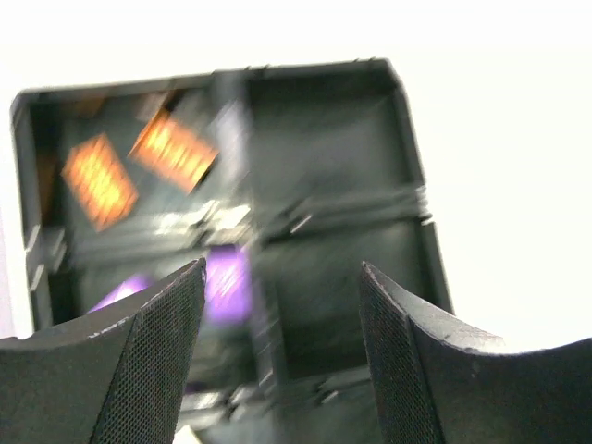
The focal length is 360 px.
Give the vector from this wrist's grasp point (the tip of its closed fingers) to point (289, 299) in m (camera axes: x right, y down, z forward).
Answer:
(0.001, 0.050, 0.180)

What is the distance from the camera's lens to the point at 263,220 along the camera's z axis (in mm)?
256

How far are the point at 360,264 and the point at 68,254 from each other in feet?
0.834

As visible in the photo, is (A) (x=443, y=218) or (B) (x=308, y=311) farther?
(A) (x=443, y=218)

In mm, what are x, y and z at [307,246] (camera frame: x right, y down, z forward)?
(12, 21, 337)

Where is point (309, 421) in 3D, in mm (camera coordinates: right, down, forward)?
(13, 175, 318)

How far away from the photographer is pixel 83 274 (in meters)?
0.308

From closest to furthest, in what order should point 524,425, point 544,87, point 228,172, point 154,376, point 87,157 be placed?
point 524,425
point 154,376
point 228,172
point 87,157
point 544,87

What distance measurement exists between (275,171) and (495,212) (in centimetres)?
23.2

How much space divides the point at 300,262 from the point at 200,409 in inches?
5.77

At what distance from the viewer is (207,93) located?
0.914 ft

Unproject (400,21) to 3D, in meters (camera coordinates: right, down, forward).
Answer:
(0.114, -0.219, 0.387)

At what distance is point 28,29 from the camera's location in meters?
0.334

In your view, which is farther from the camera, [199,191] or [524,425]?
[199,191]

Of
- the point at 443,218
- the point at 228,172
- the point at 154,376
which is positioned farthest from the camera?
the point at 443,218

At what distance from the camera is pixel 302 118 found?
1.150ft

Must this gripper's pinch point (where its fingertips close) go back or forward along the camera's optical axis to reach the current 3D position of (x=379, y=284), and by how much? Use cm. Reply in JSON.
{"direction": "back", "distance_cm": 3.4}

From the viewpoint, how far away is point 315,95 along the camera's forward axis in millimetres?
314

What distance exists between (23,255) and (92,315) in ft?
0.762

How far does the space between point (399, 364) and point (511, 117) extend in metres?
0.395

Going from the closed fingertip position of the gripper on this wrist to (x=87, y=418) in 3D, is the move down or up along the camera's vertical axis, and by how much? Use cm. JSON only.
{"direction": "down", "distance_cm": 2.0}

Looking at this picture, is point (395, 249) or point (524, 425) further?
point (395, 249)

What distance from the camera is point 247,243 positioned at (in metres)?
0.253

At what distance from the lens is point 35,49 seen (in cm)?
33.2

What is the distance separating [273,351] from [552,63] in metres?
0.440

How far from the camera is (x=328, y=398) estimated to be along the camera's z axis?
247mm

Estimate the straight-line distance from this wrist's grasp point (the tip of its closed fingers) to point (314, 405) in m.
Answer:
0.143
